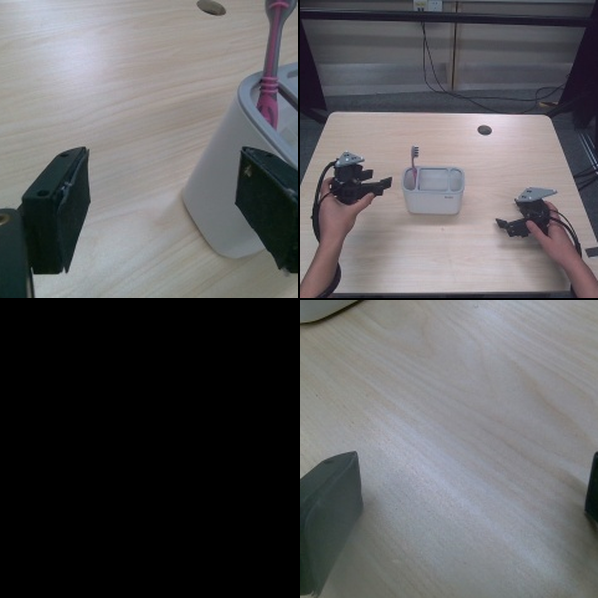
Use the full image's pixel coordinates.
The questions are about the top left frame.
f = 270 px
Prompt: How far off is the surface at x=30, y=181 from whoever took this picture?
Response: I'd say 20.4 centimeters.

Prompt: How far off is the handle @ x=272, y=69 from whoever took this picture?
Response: I'd say 13.6 centimeters.

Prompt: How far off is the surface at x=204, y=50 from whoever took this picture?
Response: I'd say 35.6 centimeters.

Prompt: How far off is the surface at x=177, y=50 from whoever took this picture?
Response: I'd say 34.3 centimeters.

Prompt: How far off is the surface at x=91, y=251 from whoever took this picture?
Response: I'd say 18.5 centimeters.

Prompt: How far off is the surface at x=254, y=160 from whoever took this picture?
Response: I'd say 8.9 centimeters.

